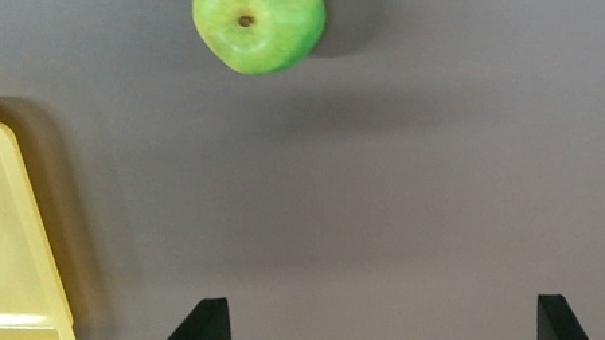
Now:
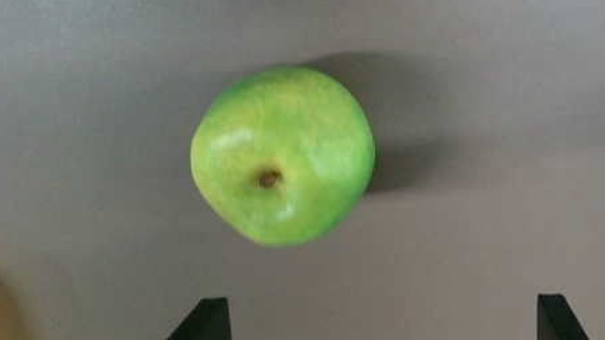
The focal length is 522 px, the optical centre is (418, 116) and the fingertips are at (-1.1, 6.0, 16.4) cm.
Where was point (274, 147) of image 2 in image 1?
out of view
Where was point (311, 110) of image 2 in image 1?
out of view
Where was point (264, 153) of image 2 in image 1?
[242, 0]
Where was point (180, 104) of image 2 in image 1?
out of view
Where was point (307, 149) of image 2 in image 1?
out of view
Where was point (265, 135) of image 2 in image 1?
out of view
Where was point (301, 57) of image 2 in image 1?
out of view
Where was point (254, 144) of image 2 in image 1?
out of view
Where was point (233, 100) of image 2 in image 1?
out of view
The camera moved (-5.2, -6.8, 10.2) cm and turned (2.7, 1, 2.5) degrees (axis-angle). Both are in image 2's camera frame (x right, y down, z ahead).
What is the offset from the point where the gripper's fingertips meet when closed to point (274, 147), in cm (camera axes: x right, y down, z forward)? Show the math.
In image 1: out of view, so can't triangulate
Depth by eye ≈ 22.1 cm
Right of the camera = (x - centre x) × depth / focal length = (274 - 418) × 22.1 / 522 = -6.1 cm
Down from the camera = (y - centre y) × depth / focal length = (147 - 116) × 22.1 / 522 = 1.3 cm
From the fingertips = (right, down, depth) - fingertips = (-6.1, 1.3, 22.1) - (-1.1, 6.0, 16.4) = (-5.0, -4.7, 5.7) cm
If I closed now, would that point be between the fingertips? no
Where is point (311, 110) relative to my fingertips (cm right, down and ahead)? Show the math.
In image 1: out of view, so can't triangulate
Depth by eye ≈ 22.6 cm
Right of the camera = (x - centre x) × depth / focal length = (311 - 418) × 22.6 / 522 = -4.6 cm
Down from the camera = (y - centre y) × depth / focal length = (110 - 116) × 22.6 / 522 = -0.3 cm
From the fingertips = (right, down, depth) - fingertips = (-4.6, -0.3, 22.6) - (-1.1, 6.0, 16.4) = (-3.5, -6.3, 6.2) cm
If I closed now, would that point be between the fingertips? no
